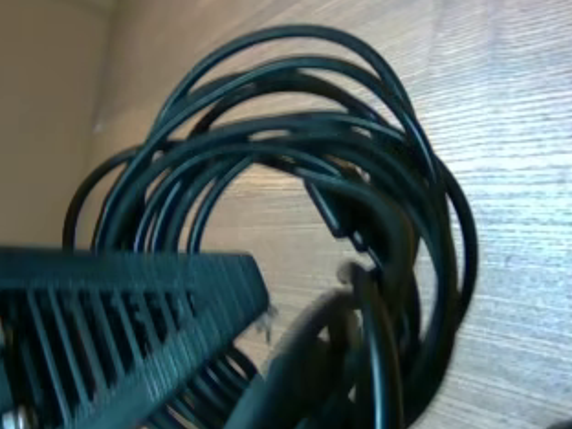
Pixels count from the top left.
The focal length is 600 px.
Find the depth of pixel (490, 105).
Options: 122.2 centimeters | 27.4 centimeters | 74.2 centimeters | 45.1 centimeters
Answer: 27.4 centimeters
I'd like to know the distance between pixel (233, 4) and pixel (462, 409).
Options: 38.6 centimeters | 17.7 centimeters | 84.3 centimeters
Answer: 38.6 centimeters
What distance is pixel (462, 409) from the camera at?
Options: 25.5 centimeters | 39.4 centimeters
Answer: 25.5 centimeters
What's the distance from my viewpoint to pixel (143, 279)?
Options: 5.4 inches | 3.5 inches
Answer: 5.4 inches
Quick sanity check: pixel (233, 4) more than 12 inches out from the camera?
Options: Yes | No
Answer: Yes
